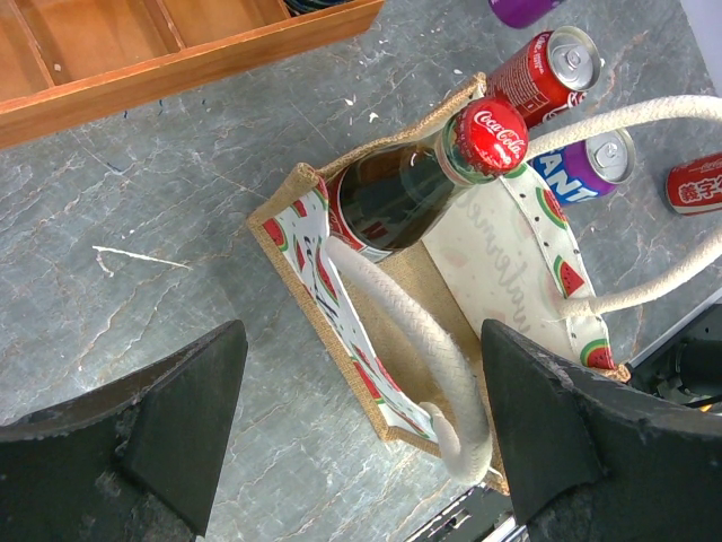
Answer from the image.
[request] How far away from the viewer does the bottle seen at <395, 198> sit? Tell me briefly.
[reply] Looks like 20.2 centimeters.
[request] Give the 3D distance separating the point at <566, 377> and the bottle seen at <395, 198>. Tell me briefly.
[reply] Somewhere around 12.6 centimeters.
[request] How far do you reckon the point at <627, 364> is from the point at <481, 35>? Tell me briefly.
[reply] 39.2 centimeters or so.
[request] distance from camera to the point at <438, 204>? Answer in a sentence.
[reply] The camera is 19.5 centimeters from the point at <438, 204>.
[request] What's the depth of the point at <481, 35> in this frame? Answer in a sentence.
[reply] The camera is 45.8 centimeters from the point at <481, 35>.
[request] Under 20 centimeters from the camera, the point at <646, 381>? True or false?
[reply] False.
